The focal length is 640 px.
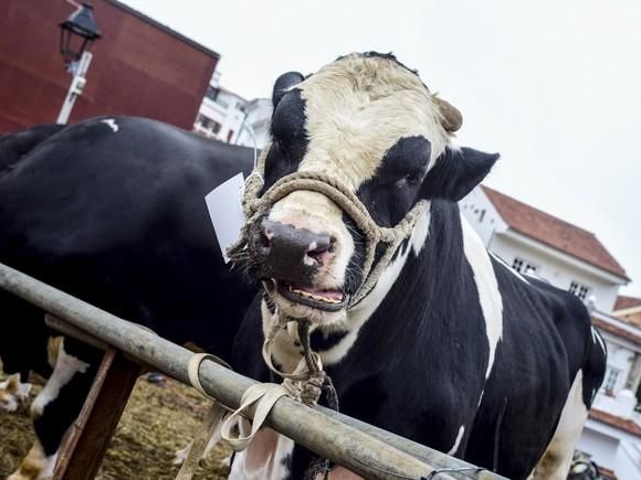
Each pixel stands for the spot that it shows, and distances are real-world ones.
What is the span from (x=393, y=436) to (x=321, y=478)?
103 centimetres

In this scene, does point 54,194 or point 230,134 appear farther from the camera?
point 230,134

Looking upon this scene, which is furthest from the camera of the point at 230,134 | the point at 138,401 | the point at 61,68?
the point at 230,134

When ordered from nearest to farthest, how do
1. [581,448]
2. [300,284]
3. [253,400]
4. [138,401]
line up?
1. [253,400]
2. [300,284]
3. [138,401]
4. [581,448]

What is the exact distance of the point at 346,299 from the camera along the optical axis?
181 cm

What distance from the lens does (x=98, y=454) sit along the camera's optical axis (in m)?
1.78

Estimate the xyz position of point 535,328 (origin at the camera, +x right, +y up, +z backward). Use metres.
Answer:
(1.34, -0.55, -3.98)

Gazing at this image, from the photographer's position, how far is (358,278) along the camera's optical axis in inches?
73.1

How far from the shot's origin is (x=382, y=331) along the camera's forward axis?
2.38 metres

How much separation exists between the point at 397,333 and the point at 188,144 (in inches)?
83.6

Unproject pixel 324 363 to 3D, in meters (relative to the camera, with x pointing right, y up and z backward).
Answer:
(0.01, -0.44, -2.28)

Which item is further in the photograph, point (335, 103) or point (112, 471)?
point (112, 471)

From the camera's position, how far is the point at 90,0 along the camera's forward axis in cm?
1606

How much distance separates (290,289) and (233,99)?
2049 inches

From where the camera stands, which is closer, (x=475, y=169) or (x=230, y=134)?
(x=475, y=169)

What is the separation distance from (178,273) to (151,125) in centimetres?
105

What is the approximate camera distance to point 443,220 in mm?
2768

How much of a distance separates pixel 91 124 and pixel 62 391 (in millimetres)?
1588

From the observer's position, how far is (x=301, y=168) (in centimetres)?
190

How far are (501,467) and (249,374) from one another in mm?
1754

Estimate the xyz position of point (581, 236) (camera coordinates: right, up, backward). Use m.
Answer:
(14.20, 0.18, -34.78)

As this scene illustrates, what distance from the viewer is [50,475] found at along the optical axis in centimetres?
337

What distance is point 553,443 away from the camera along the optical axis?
15.9 feet
